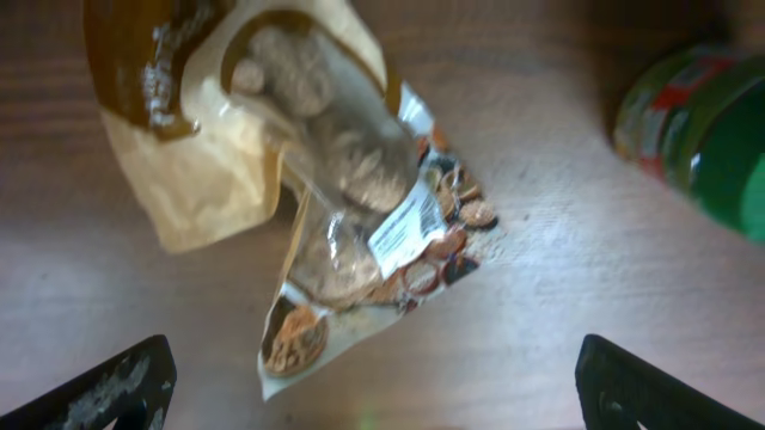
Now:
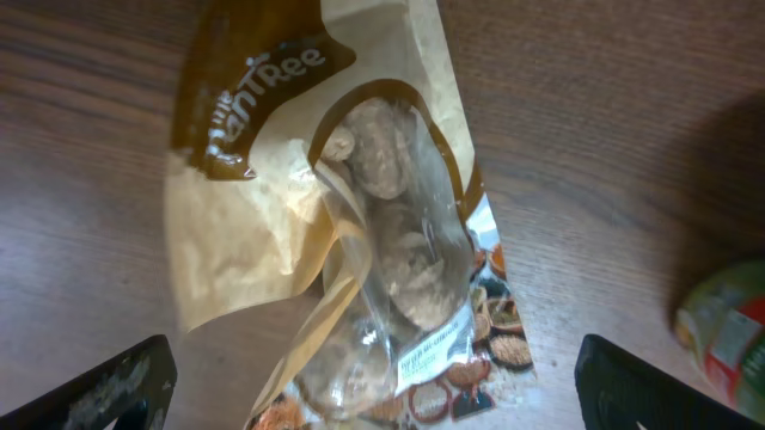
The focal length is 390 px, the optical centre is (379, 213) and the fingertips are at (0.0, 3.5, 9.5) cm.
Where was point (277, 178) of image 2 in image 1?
[212, 121]
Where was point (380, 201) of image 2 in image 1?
[313, 117]
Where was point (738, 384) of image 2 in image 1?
[662, 166]
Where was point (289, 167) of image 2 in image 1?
[215, 108]
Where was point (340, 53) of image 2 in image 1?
[225, 1]
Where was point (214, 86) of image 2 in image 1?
[133, 67]
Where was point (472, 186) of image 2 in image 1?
[390, 81]
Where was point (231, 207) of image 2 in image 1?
[190, 160]
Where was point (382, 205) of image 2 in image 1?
[315, 120]
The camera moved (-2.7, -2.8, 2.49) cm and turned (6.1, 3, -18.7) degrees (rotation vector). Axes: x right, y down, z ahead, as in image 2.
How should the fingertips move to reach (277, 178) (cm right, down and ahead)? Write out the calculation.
Match in image 1: (212, 121)
Lens distortion: small
Corrected for the turn = (212, 121) rotated by (-6.1, -3, 18.7) degrees = (224, 110)
Disparity in y = 110 − 178 = -68 px
Pixels from centre = 110 − 213 = -103 px
Depth = (focal length × move down − pixels from centre × move ahead) ÷ disparity = (390 × (-2.8) − (-103) × 2.49) ÷ (-68) = (-1092 − (-256.47)) ÷ (-68) = -835.53 ÷ (-68) = 12.3 cm
Right of the camera = (x − centre x) × depth ÷ focal length = (277 − 379) × 12.3 ÷ 390 = -3.2 cm
Down from the camera = (y − centre y) × depth ÷ focal length = (178 − 213) × 12.3 ÷ 390 = -1.1 cm
Offset = (right, down, depth) − fingertips = (-3.2, -1.1, 12.3) − (0.0, 3.5, 9.5) = (-3.2, -4.6, 2.8) cm
If I closed now, would that point be between the fingertips? no
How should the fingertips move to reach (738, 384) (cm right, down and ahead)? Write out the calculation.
Match in image 1: (662, 166)
Lens distortion: small
Corrected for the turn = (662, 166) rotated by (-6.1, -3, 18.7) degrees = (627, 295)
Disparity in x = 627 − 738 = -111 px
Pixels from centre = 627 − 379 = 248 px
Depth = (focal length × move right − pixels from centre × move ahead) ÷ disparity = (390 × (-2.7) − 248 × 2.49) ÷ (-111) = (-1053 − 617.52) ÷ (-111) = -1670.52 ÷ (-111) = 15.0 cm
Right of the camera ≈ 14.0 cm
Down from the camera ≈ 6.6 cm
Offset = (right, down, depth) − fingertips = (14.0, 6.6, 15.0) − (0.0, 3.5, 9.5) = (14.0, 3.1, 5.5) cm
If I closed now, would that point be between the fingertips? no
